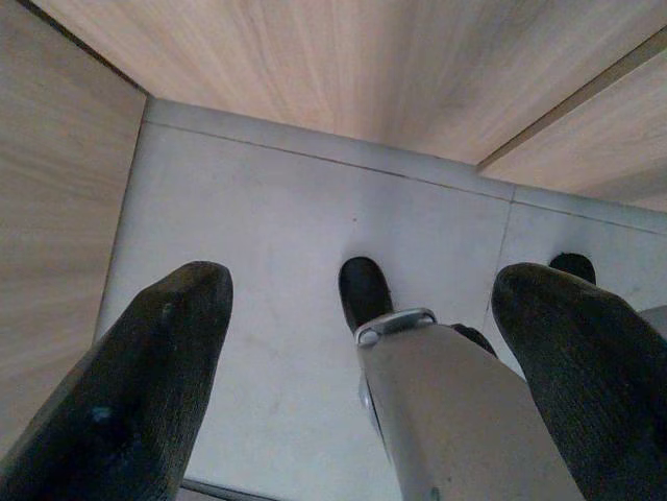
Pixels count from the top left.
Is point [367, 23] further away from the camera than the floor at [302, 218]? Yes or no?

No

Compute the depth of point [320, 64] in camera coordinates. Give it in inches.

About 14.6 inches

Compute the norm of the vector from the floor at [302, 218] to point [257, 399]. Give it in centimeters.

About 28.6 centimeters

